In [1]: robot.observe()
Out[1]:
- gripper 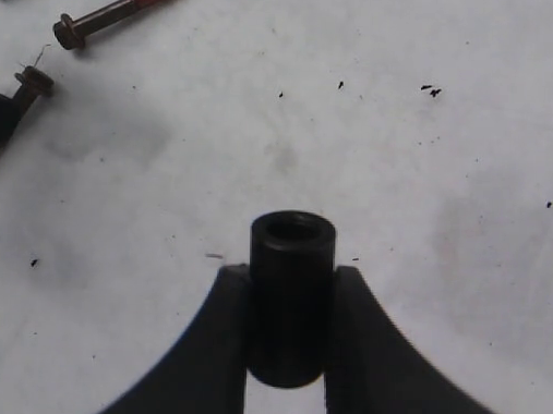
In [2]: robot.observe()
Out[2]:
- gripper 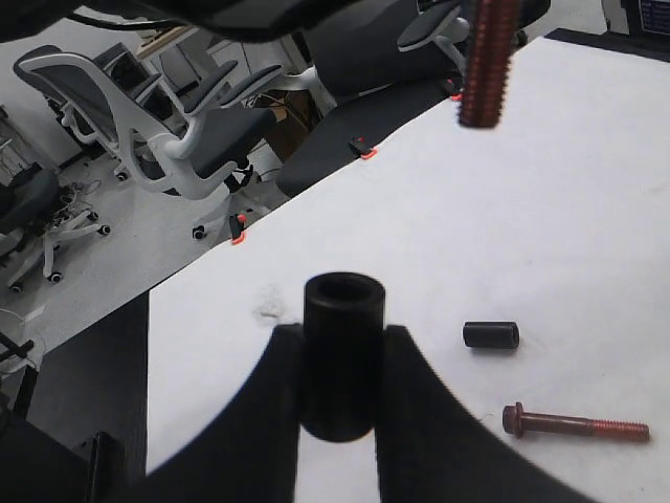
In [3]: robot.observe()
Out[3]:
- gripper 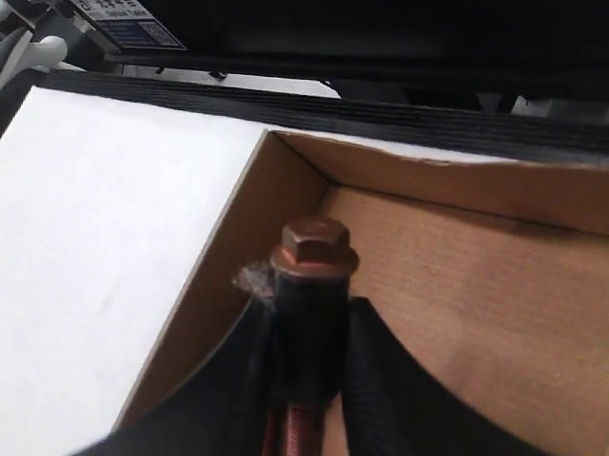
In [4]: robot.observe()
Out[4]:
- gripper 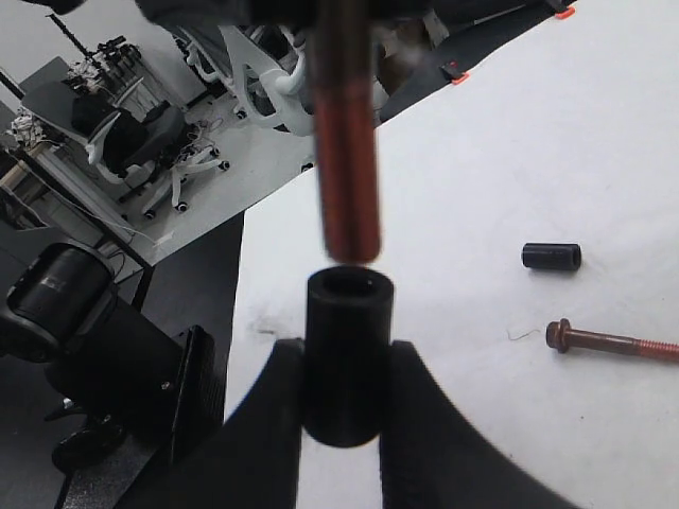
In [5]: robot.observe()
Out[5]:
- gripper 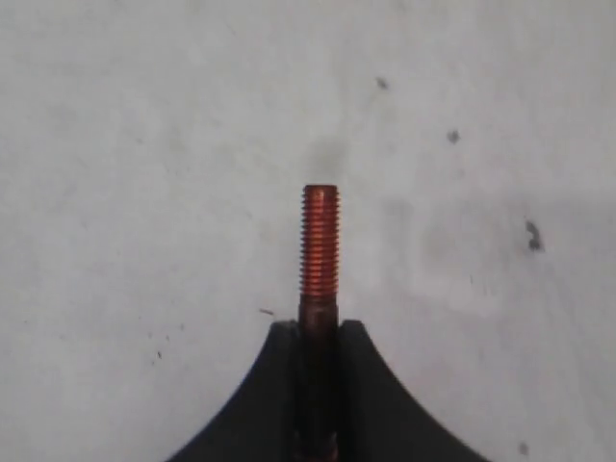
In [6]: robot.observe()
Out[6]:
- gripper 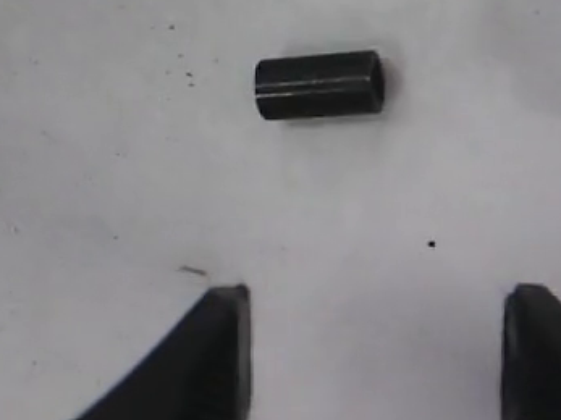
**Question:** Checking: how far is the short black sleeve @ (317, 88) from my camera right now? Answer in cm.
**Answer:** 22.2 centimeters

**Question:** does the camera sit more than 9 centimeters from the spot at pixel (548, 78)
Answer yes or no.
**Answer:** Yes

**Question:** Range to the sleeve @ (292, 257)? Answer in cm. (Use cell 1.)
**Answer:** 10.5 centimeters

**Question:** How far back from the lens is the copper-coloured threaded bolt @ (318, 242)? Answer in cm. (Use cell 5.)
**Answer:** 10.3 centimeters

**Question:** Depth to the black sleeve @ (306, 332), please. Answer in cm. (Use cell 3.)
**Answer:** 10.5 centimeters

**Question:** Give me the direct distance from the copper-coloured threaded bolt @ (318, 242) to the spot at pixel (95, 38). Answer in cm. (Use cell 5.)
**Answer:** 11.7 centimeters

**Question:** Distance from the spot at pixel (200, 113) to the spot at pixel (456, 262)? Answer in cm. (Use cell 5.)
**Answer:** 10.5 centimeters

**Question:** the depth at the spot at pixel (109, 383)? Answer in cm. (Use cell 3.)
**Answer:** 25.0 centimeters

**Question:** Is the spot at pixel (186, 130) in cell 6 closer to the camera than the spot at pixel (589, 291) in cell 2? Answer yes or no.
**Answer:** Yes

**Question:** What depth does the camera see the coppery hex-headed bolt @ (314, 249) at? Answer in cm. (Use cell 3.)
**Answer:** 10.1 centimeters

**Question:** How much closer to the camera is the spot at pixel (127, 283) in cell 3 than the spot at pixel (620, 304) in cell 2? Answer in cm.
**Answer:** 4.6 centimeters

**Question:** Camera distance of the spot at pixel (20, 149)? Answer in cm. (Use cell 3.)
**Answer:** 45.5 centimeters

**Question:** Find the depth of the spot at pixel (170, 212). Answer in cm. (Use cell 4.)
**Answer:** 240.0 centimeters

